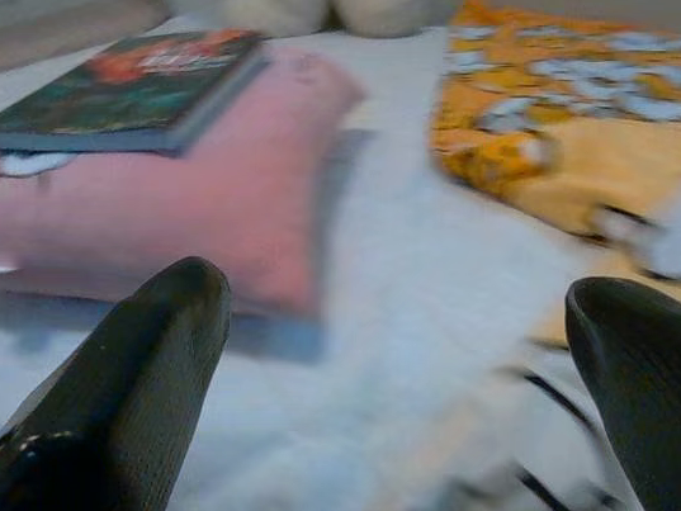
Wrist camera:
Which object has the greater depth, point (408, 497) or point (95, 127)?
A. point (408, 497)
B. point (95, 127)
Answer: B
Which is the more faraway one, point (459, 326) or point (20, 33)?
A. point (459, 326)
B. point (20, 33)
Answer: B
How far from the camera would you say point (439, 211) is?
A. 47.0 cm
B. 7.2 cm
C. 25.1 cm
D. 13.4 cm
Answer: A
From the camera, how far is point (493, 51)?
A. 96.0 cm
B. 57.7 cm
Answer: A
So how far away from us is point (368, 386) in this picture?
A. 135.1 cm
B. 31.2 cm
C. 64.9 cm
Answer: B
